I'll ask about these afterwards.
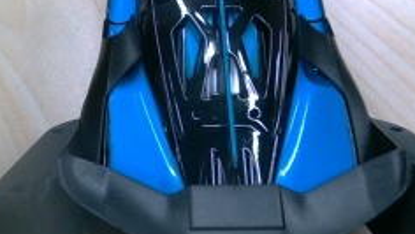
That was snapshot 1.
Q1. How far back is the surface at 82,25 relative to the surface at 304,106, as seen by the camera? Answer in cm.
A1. 5.8

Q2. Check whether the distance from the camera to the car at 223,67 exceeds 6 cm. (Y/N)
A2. Y.

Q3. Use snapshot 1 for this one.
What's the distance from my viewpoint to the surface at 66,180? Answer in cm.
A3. 6.4

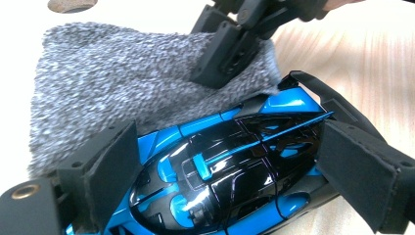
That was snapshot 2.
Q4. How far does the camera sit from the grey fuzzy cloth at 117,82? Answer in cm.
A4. 10.5

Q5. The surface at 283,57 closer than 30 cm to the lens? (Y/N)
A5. Y.

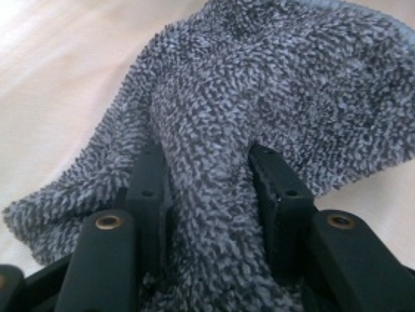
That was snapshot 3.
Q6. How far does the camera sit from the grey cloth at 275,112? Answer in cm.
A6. 9.9

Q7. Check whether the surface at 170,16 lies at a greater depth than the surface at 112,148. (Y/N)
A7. Y.

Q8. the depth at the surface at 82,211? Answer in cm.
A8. 9.3

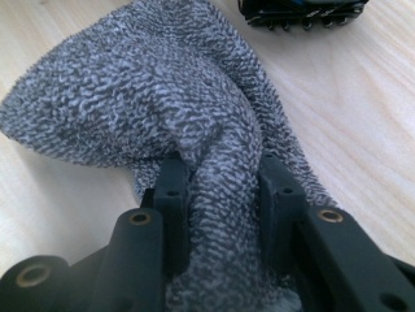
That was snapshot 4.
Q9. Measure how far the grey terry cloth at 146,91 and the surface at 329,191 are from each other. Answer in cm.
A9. 9.1

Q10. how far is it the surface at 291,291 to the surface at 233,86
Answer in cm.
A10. 6.6

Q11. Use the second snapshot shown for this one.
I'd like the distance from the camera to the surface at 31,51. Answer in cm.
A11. 17.3

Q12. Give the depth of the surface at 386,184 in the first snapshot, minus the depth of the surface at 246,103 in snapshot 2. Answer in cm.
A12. -5.2

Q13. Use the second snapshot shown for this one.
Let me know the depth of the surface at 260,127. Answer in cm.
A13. 10.2

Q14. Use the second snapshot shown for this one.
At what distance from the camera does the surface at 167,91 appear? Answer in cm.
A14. 11.1

